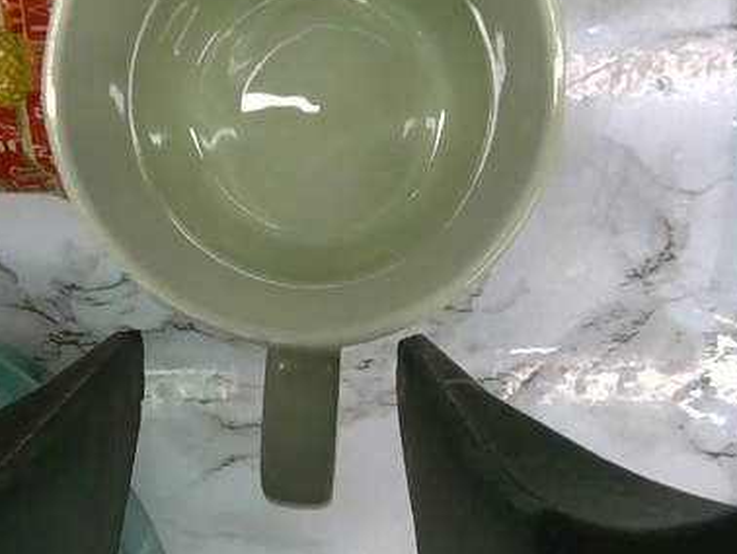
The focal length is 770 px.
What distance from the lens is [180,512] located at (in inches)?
8.98

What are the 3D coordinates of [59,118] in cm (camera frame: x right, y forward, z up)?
(-5.2, 12.3, 2.7)

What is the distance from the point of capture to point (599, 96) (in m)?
0.213

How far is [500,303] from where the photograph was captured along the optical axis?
0.726ft

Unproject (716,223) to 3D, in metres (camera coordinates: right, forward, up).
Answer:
(0.096, 0.220, 0.015)

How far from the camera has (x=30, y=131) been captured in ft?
0.594

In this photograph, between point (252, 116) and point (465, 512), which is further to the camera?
point (252, 116)

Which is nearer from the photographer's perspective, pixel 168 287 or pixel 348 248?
pixel 168 287

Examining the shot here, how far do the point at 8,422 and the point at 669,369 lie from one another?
0.186m

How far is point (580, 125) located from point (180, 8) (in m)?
0.113

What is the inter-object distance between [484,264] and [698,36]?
0.125 meters

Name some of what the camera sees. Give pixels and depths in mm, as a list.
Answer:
- pale green mug [307,75]: 208 mm
- handle [301,426]: 143 mm

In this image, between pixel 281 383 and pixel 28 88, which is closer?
pixel 281 383

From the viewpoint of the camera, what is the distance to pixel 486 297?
0.221 metres

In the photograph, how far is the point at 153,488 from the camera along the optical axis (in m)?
0.227

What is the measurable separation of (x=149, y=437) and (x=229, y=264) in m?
0.091

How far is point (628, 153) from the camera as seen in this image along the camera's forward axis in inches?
8.51

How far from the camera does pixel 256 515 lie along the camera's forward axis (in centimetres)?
22.9
